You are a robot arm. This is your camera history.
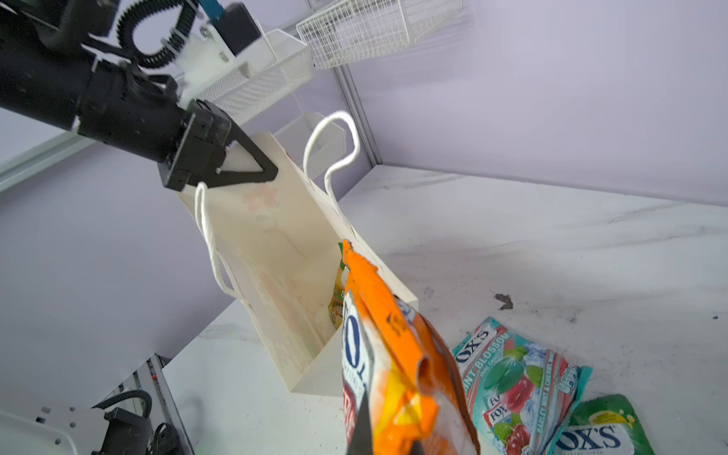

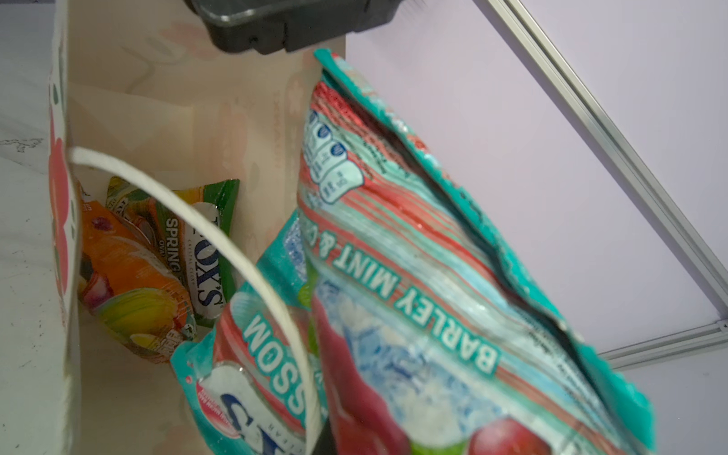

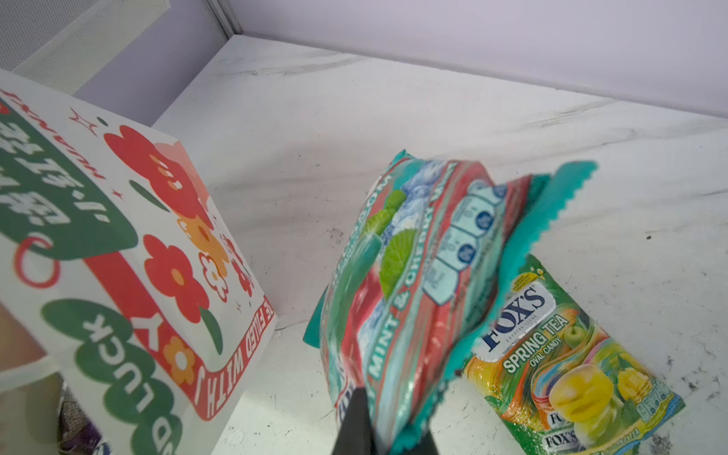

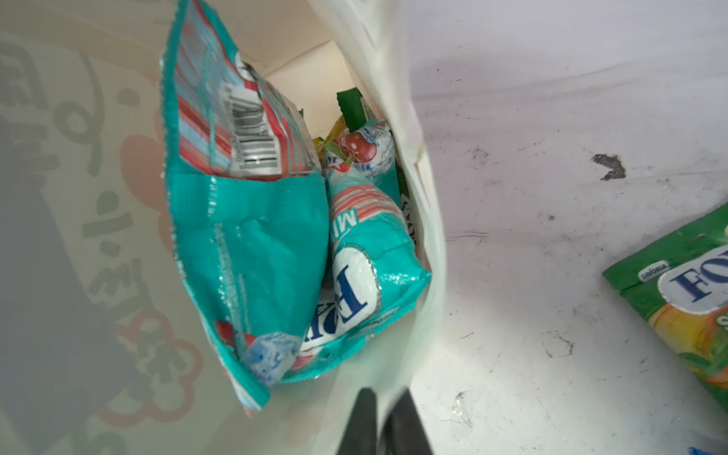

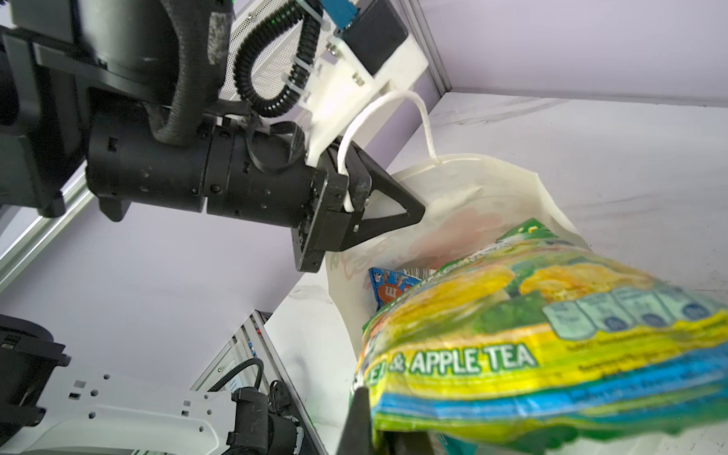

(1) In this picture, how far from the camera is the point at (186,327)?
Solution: Approximately 68.9cm.
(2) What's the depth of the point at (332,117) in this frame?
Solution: Approximately 17.7cm.
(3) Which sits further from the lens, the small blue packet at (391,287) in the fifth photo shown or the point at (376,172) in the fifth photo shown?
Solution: The small blue packet at (391,287) in the fifth photo shown.
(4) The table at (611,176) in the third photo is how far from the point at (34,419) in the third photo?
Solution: Approximately 54.9cm.
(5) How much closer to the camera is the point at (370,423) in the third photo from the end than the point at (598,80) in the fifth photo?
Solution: 43.4cm.
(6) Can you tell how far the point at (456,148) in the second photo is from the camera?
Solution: Approximately 59.1cm.
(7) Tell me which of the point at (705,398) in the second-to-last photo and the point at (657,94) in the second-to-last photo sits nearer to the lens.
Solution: The point at (705,398) in the second-to-last photo.
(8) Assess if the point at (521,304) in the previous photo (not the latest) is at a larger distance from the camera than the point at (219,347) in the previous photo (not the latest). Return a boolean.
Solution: True
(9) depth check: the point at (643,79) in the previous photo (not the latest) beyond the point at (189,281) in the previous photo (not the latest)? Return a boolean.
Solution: True
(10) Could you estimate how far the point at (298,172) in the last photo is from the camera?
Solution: Approximately 18.9cm.
